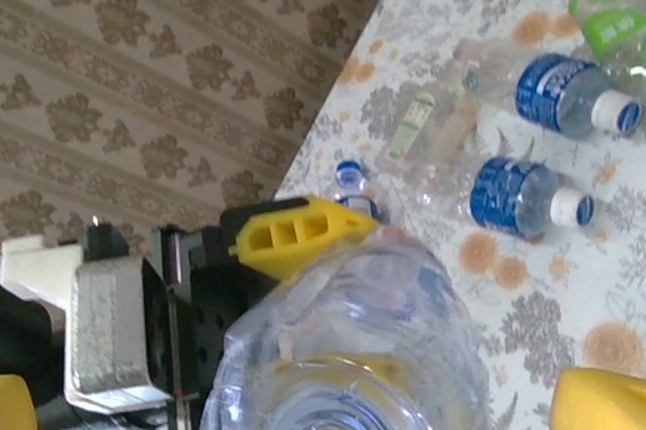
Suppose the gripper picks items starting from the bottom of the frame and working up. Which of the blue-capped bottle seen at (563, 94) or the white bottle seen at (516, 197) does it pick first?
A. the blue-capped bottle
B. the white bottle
B
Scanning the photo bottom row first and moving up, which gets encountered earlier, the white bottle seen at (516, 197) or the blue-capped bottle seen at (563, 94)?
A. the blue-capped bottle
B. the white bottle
B
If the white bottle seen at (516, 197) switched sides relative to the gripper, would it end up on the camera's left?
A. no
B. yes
B
